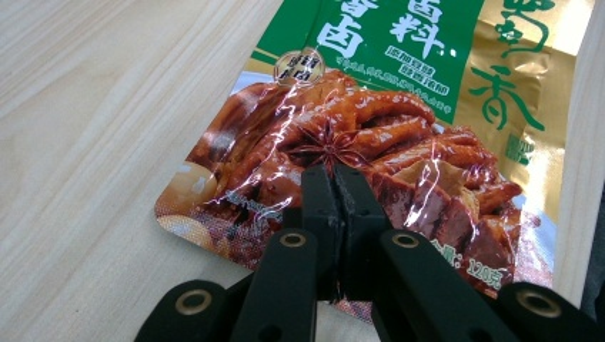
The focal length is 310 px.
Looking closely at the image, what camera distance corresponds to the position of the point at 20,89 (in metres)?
0.148

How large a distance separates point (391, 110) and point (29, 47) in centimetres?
18.4

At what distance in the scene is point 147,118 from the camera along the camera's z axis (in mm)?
148

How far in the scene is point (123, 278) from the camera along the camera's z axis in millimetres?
124

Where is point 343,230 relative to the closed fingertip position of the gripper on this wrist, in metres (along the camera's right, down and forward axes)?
(0.001, 0.008, -0.034)

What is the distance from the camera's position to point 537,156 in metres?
0.154

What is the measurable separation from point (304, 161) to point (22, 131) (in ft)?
0.426

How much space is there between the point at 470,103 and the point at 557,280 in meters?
0.090

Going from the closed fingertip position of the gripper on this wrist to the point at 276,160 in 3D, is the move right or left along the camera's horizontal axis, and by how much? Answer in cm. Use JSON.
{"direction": "left", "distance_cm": 2.1}

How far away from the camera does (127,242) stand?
0.423ft

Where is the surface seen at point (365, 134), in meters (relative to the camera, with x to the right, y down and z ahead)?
(0.029, -0.017, 0.143)

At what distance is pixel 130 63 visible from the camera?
0.158 m

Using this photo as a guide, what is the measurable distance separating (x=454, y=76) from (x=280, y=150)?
101 millimetres

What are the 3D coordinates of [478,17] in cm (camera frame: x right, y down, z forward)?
(10.2, -8.9, 17.8)

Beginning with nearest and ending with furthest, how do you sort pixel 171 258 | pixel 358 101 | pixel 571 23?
pixel 171 258 < pixel 358 101 < pixel 571 23

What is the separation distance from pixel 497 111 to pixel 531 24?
7.1 centimetres

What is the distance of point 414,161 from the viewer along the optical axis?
0.456 feet

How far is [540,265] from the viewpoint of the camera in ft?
0.441

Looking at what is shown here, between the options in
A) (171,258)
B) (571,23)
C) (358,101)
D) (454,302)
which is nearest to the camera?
(454,302)

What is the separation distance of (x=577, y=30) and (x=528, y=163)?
10.7cm

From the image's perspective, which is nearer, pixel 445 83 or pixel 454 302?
pixel 454 302

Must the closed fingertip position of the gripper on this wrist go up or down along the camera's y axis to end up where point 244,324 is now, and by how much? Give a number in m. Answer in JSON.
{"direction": "down", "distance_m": 0.017}

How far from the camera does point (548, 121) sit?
162mm

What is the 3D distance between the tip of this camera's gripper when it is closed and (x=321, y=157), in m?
0.027

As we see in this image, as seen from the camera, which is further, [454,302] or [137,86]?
[137,86]

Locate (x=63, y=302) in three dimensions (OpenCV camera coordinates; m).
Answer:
(-0.093, 0.051, 0.119)

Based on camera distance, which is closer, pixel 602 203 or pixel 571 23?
pixel 602 203
